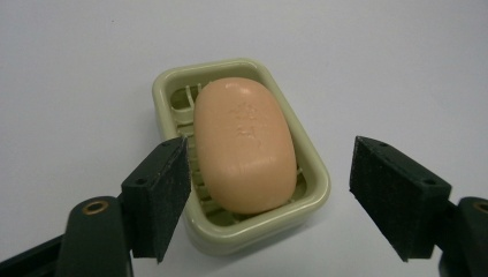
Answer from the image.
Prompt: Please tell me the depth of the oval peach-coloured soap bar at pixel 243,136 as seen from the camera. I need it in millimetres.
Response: 139 millimetres.

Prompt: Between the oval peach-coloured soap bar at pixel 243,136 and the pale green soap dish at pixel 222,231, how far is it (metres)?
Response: 0.051 metres.

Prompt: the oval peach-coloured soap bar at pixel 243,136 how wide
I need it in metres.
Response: 0.055 metres.

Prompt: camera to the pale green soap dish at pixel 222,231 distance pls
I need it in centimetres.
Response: 12.4 centimetres.

